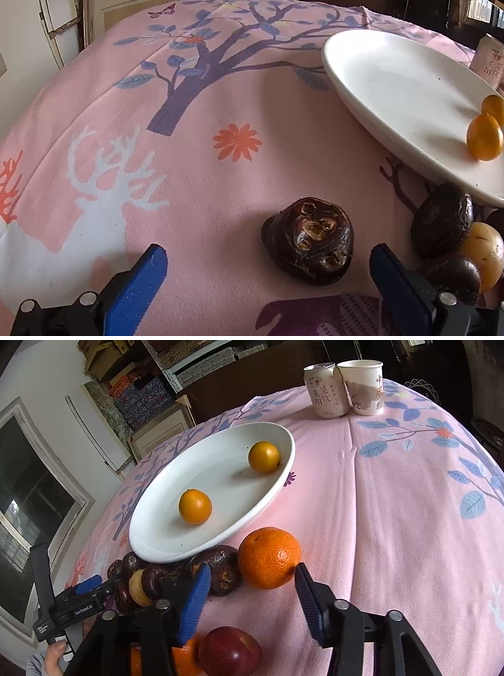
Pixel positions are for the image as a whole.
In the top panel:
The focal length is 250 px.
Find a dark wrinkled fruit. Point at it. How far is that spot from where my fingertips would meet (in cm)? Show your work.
Where the fingertips would meet: at (267, 242), depth ≈ 13.1 cm
Dark wrinkled fruit: at (308, 240), depth ≈ 10.4 cm
Forward = object depth - fingertip depth = 10.4 - 13.1 = -2.7 cm
Right of the fingertips ≈ 1.8 cm
Down from the fingertips ≈ -0.8 cm
Total distance = √(forward² + right² + down²) = √((-2.7)² + 1.8² + (-0.8)²) = 3.3 cm
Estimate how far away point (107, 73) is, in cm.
22.1
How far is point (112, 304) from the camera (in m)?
0.063
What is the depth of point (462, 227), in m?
0.093
